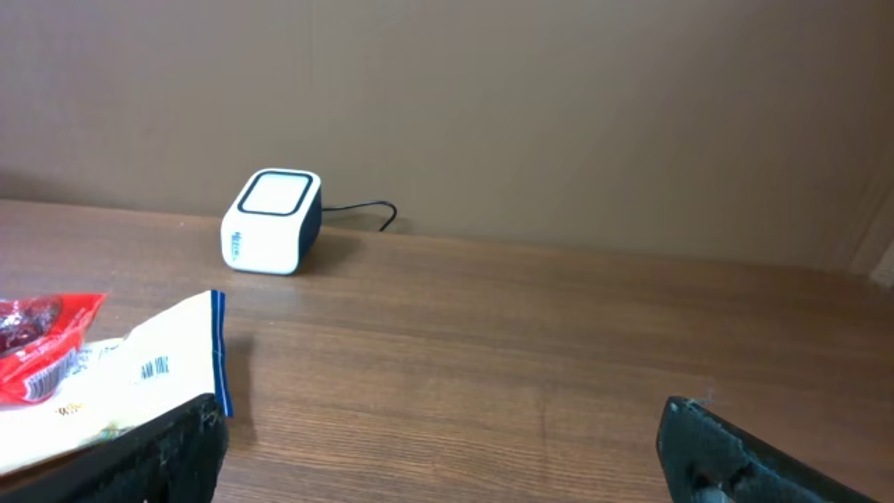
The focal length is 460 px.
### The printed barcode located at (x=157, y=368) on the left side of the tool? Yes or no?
Yes.

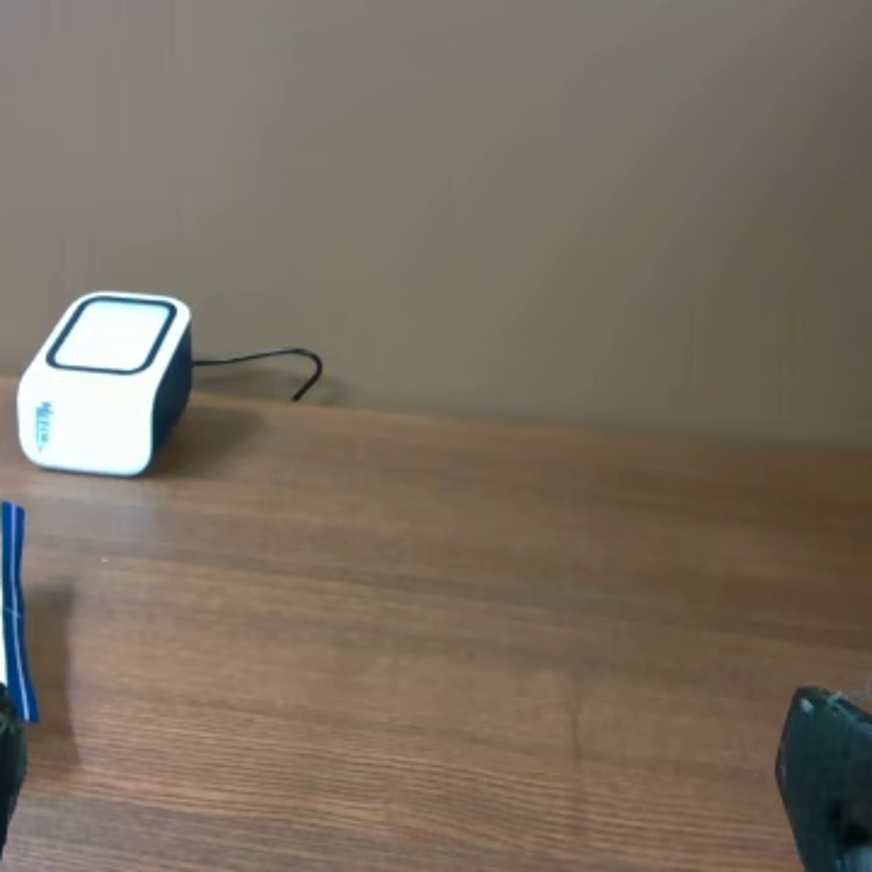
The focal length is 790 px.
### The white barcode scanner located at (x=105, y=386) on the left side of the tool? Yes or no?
Yes.

